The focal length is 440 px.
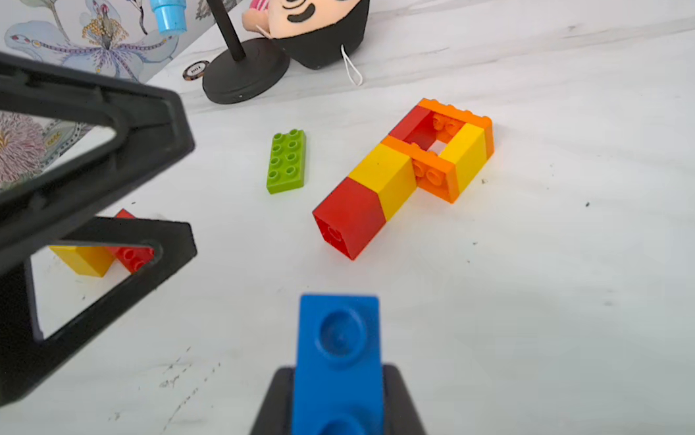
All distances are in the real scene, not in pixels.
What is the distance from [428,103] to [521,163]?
0.279ft

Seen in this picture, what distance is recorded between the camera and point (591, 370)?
0.248 meters

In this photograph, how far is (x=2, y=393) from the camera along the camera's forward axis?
0.504 feet

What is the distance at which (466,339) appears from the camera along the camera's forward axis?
27.3 centimetres

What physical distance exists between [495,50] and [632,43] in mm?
117

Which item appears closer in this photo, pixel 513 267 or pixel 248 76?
pixel 513 267

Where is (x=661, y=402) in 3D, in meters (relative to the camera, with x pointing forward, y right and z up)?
(0.232, 0.151, -0.080)

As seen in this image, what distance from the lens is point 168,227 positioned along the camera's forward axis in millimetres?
188

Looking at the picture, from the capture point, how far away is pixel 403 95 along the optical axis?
0.426 meters

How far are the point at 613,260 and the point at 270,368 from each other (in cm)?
22.0

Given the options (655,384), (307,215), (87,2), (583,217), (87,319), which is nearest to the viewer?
(87,319)

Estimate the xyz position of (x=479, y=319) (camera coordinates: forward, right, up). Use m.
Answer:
(0.278, 0.078, -0.055)

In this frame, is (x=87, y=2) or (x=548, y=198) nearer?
(x=548, y=198)

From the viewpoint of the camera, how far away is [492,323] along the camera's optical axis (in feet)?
0.904

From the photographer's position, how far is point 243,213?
15.18 inches

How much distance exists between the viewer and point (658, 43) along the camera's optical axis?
1.236 feet

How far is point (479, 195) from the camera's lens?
0.332 meters

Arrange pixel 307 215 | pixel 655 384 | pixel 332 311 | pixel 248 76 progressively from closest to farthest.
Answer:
pixel 332 311 < pixel 655 384 < pixel 307 215 < pixel 248 76

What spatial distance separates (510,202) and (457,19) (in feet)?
0.854

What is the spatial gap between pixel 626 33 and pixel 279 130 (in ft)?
1.112

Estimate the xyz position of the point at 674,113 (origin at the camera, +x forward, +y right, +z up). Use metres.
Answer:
(0.330, 0.243, 0.074)

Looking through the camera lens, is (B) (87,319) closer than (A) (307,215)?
Yes

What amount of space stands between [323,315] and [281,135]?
351 mm
